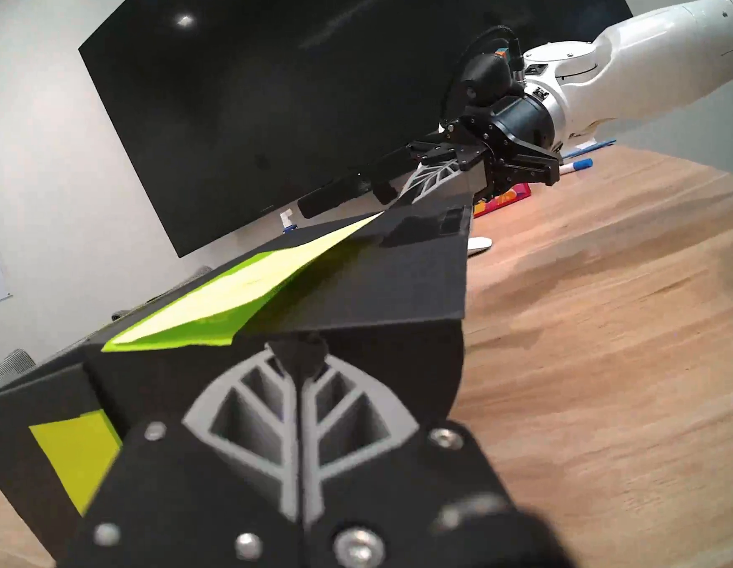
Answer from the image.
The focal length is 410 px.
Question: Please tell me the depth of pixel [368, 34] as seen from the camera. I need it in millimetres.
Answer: 1077 mm

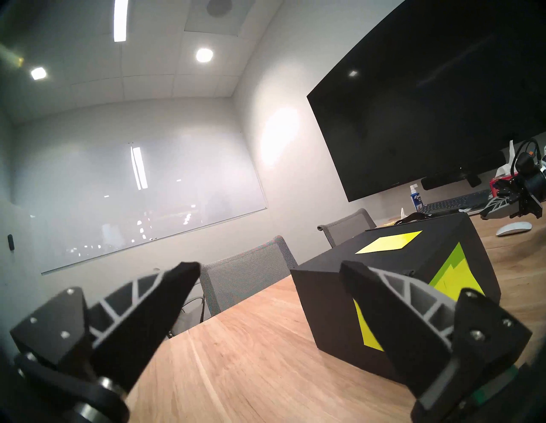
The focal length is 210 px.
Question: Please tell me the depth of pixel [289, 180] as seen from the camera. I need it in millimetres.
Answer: 2353 mm

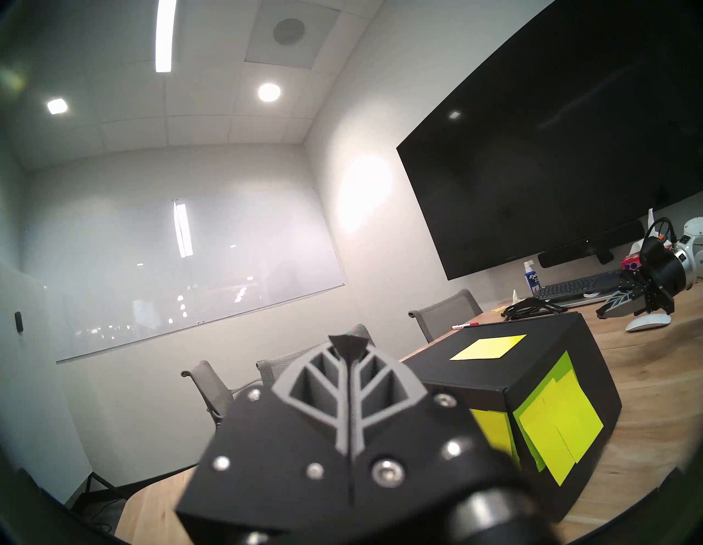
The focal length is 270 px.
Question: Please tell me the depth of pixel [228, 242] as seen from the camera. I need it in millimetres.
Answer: 2485 mm

